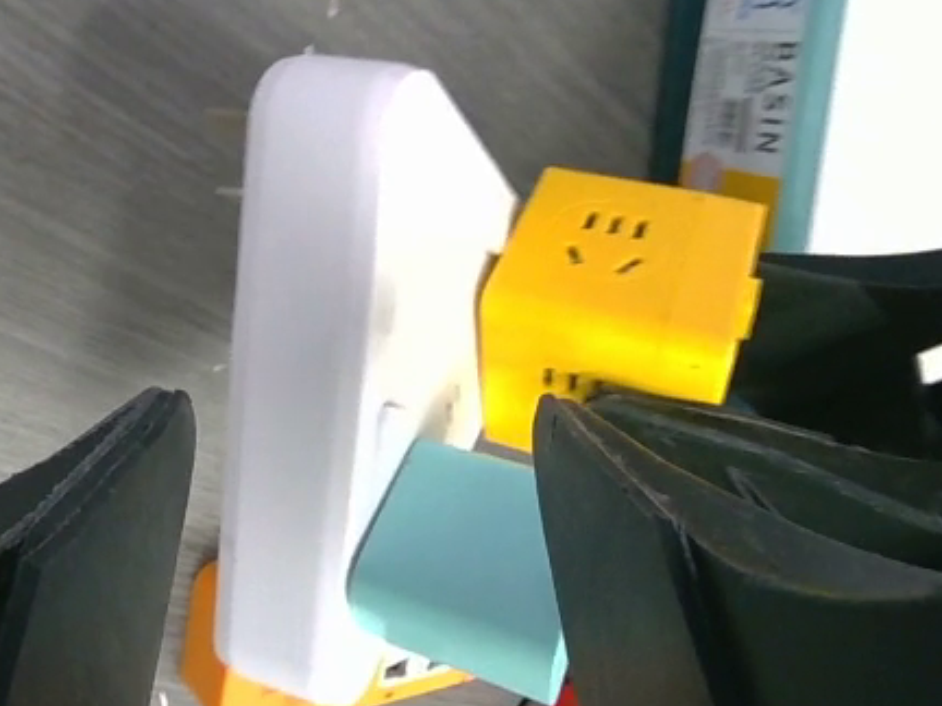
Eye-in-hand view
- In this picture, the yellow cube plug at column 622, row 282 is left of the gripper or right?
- Right.
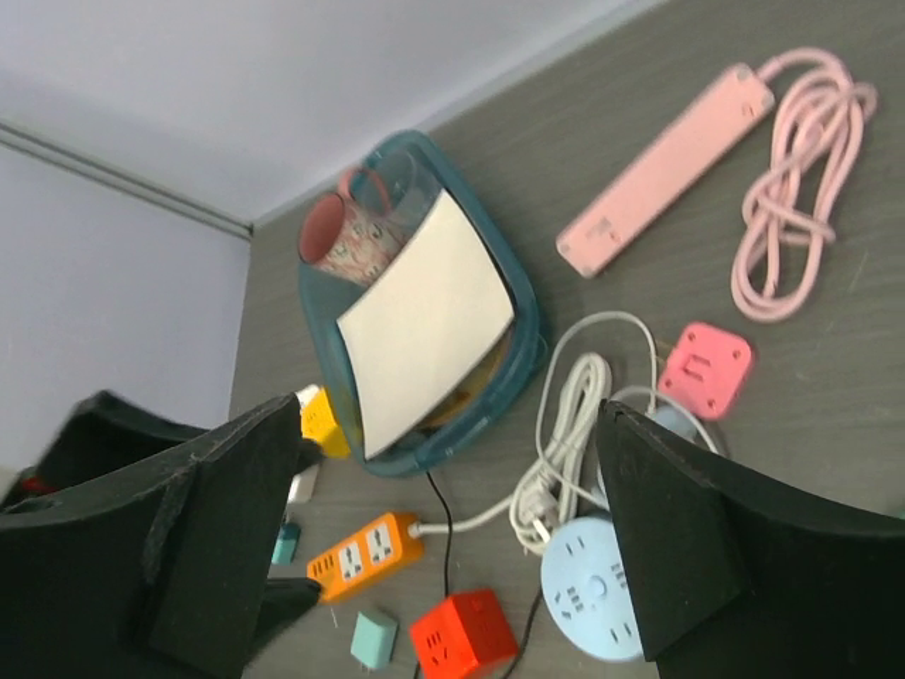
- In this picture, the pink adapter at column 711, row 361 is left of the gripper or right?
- Right.
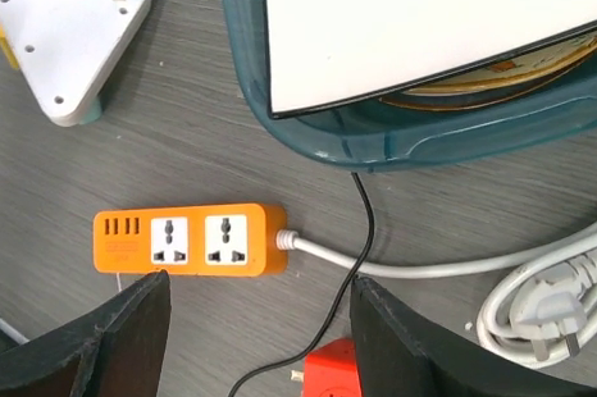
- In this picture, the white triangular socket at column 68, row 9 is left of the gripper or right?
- Left.
